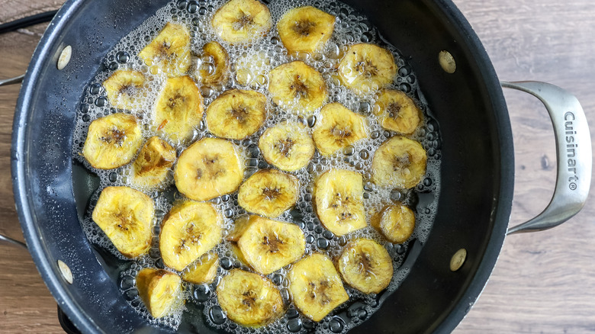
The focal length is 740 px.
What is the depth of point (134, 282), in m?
0.499
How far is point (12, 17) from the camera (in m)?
0.505
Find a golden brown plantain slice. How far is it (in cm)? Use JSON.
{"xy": [268, 243], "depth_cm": 48.7}
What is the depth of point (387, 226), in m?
0.500
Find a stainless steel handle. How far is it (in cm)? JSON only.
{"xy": [566, 155], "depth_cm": 44.6}
